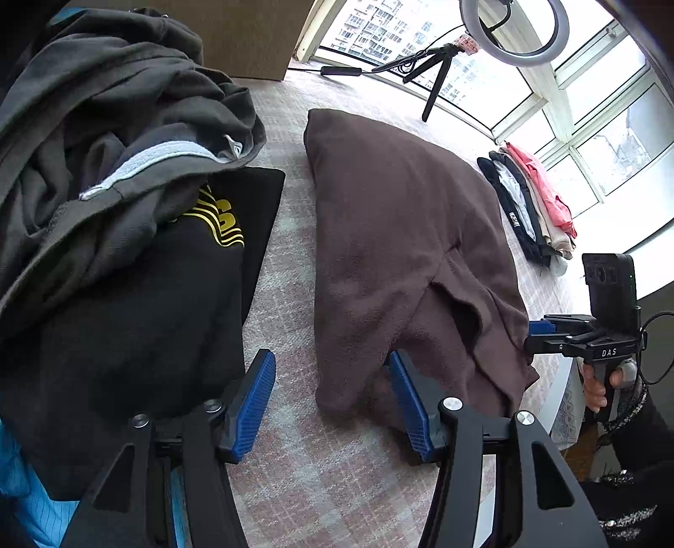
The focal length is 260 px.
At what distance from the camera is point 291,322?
0.146 meters

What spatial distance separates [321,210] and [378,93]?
1.290 ft

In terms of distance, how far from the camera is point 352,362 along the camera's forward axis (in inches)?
5.16

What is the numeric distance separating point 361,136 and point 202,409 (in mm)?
203

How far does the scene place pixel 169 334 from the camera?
8.9 cm

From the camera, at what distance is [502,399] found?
0.164m

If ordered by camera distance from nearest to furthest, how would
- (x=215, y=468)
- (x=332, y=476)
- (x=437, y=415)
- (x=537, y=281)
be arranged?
(x=215, y=468)
(x=437, y=415)
(x=332, y=476)
(x=537, y=281)

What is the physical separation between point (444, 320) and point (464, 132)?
0.679 meters

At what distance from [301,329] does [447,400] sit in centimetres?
9.5

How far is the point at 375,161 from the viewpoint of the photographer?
0.570ft

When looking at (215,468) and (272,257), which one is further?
(272,257)

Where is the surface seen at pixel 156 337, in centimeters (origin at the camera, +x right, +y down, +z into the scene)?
(-6.8, 2.0, 8.4)

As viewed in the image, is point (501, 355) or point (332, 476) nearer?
point (332, 476)

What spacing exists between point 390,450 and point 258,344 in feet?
0.345

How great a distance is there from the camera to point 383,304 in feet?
0.463

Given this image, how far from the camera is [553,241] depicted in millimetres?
369

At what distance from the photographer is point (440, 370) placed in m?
0.148

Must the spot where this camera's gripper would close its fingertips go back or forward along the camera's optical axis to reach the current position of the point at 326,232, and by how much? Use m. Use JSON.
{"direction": "forward", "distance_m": 0.027}

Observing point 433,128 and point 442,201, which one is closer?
point 442,201

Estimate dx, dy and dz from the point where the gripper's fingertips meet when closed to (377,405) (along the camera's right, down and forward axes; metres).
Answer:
(0.027, 0.034, 0.006)

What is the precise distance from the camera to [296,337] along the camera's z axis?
14.4 cm

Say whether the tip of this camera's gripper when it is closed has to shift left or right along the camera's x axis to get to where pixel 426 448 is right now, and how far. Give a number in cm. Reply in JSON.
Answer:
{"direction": "right", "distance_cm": 2.6}

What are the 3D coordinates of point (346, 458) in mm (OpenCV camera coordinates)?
(8, 97, 123)

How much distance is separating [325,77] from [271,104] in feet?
0.580

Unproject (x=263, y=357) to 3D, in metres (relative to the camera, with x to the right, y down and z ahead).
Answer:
(-0.029, 0.030, 0.104)

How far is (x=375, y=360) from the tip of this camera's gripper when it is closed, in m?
0.023

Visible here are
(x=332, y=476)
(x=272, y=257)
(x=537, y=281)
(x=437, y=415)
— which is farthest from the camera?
(x=537, y=281)
